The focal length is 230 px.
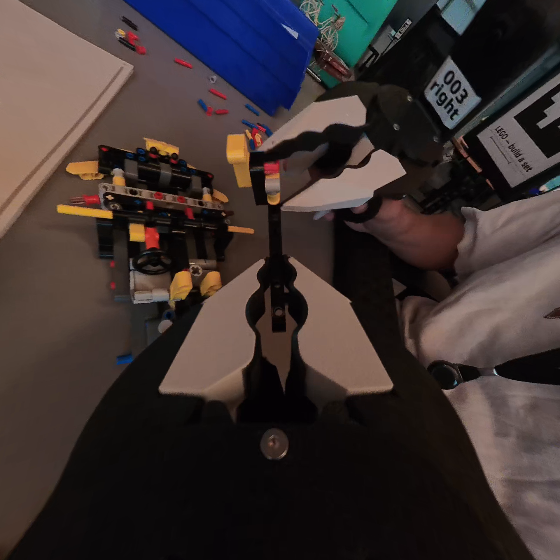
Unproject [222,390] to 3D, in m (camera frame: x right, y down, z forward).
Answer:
(-0.016, 0.031, 0.065)

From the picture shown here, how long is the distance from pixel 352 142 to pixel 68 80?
0.846 feet

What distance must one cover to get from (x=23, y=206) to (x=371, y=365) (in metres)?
0.218

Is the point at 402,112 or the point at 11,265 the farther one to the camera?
the point at 402,112

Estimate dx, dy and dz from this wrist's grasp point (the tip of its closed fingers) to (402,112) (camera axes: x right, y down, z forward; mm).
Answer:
(96, -117, 32)

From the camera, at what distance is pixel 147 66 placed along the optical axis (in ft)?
0.931

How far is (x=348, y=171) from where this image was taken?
0.508 ft

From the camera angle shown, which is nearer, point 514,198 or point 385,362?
point 385,362

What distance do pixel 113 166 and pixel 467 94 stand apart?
26.3 cm

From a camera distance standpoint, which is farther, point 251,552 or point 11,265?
point 11,265

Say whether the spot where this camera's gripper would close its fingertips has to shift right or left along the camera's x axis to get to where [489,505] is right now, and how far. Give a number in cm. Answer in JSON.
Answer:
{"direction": "right", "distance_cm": 4.0}

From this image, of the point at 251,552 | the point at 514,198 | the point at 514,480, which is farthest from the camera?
the point at 514,198

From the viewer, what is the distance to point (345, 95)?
0.565 ft

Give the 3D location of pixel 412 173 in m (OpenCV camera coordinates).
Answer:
(0.100, -0.080, 0.177)

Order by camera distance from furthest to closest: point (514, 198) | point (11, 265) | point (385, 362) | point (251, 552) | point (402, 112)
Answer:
1. point (514, 198)
2. point (402, 112)
3. point (11, 265)
4. point (385, 362)
5. point (251, 552)

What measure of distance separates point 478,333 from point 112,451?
354 mm

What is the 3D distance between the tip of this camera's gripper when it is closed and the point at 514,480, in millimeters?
289

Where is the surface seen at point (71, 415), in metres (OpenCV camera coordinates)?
(-0.107, 0.070, 0.121)

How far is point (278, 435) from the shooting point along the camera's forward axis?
5.2 centimetres

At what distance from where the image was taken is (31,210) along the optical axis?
0.500 feet

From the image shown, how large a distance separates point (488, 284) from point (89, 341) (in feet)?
1.319

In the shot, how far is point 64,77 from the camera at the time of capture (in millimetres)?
210

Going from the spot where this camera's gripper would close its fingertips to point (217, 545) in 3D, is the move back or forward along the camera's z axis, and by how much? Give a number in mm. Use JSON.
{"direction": "back", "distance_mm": 115}

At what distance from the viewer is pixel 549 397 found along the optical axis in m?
0.219

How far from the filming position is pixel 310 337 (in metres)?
0.080

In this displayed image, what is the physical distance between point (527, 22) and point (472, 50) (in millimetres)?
29

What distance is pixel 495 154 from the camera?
1.880 ft
